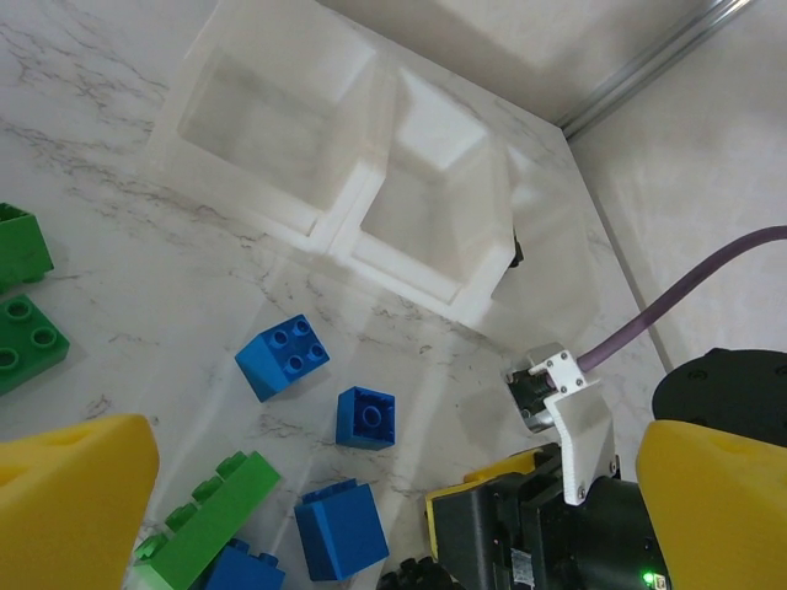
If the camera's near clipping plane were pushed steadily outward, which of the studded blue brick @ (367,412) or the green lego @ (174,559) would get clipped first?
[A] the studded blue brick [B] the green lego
B
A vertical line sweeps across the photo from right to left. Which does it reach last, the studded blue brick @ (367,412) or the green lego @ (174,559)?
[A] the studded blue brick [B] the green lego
B
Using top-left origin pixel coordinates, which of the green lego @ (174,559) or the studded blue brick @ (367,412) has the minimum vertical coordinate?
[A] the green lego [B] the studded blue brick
B
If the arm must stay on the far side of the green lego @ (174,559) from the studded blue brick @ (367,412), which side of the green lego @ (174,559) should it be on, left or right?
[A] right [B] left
B
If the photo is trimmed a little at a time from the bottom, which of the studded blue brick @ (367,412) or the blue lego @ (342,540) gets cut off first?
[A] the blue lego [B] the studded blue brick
A
